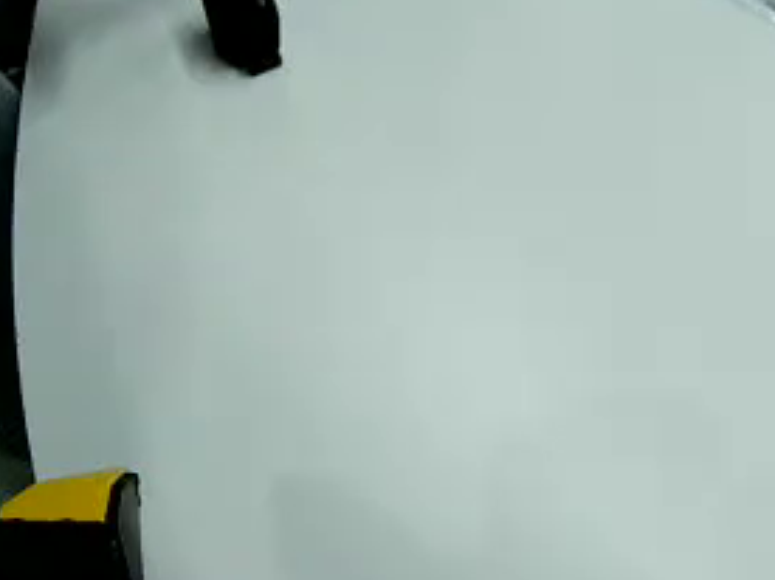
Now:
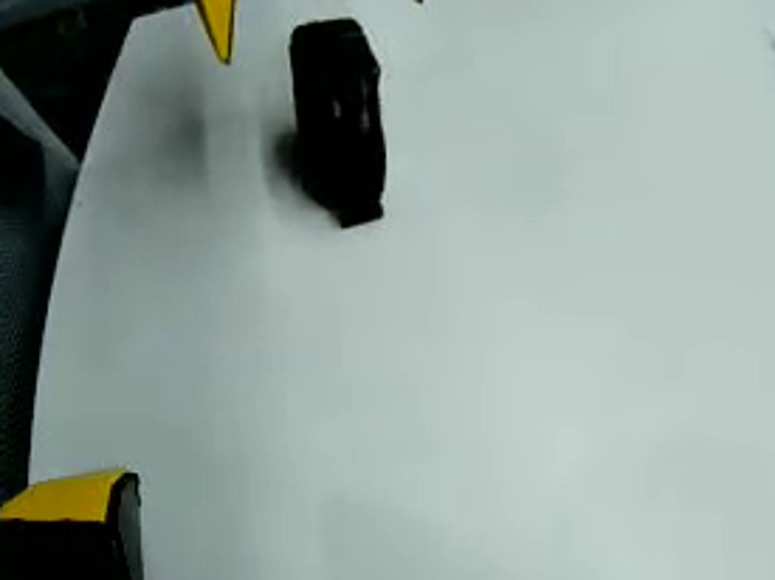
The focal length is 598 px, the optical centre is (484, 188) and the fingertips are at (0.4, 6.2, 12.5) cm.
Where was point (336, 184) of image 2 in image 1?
[243, 49]
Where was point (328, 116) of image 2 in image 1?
out of view
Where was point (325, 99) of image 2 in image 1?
out of view
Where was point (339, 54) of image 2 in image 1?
out of view
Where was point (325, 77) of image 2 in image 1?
out of view
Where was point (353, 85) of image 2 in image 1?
out of view
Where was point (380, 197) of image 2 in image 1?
[278, 50]
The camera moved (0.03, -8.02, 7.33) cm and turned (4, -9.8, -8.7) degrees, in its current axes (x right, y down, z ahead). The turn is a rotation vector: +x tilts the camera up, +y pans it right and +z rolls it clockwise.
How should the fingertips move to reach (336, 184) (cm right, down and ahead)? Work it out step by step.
Match in image 1: (243, 49)
Lens distortion: too large to triangulate
Estimated depth: about 30.9 cm
Right of the camera: about -7.8 cm
Down from the camera: about -0.2 cm
From the fingertips = (right, down, depth) - fingertips = (-7.8, -0.2, 30.9) - (0.4, 6.2, 12.5) = (-8.2, -6.4, 18.4) cm
Between the fingers? no
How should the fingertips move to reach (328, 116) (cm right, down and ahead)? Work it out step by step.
Match in image 1: out of view, so can't triangulate
Estimated depth: about 30.6 cm
Right of the camera: about -8.2 cm
Down from the camera: about -3.8 cm
From the fingertips = (right, down, depth) - fingertips = (-8.2, -3.8, 30.6) - (0.4, 6.2, 12.5) = (-8.6, -10.0, 18.1) cm
Between the fingers? no
